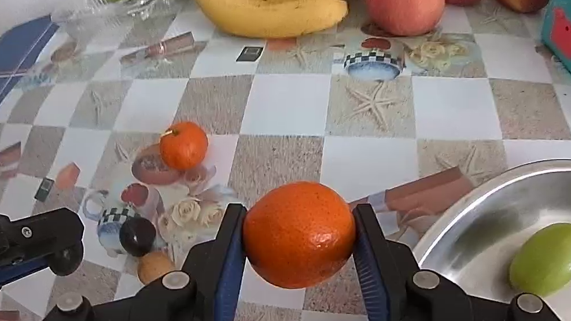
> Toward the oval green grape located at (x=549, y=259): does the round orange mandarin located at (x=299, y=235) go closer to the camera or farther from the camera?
Farther.
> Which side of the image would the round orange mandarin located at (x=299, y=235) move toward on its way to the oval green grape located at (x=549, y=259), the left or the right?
Right.
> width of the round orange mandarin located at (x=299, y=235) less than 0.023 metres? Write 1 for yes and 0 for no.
0
